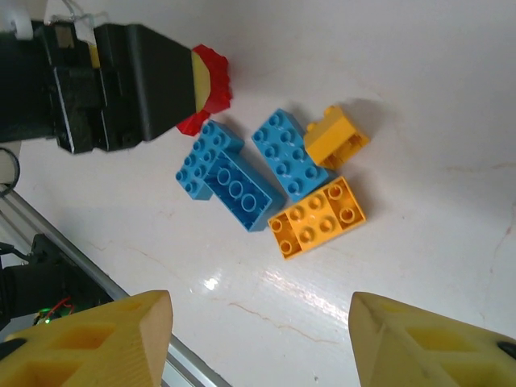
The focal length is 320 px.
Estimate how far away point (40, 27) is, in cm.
14.8
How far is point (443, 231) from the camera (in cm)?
18.1
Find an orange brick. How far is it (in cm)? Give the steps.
Pixel: (318, 216)
Edge pixels: (278, 240), (355, 197)
Size in pixels = √((355 - 278)² + (240 - 197)²) = 88 px
Actual size ≈ 6.0 cm
Depth = focal length · actual size / size in pixels = 320 · 6.0 / 88 = 21.8 cm
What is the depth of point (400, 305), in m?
0.082
